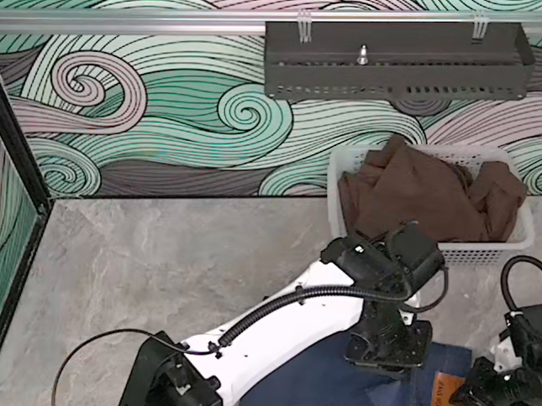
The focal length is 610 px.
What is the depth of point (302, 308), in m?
0.573
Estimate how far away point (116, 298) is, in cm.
108.6
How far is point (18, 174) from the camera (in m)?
1.201
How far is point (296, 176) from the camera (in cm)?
125.0
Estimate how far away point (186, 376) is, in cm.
54.9
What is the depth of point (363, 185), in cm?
114.7
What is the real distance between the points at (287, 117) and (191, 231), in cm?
29.2
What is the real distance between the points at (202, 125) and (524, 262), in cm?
63.9
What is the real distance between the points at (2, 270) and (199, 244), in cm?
36.8
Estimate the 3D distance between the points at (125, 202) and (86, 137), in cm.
15.2
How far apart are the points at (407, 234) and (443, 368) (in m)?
0.348
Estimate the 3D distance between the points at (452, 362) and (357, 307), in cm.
43.7
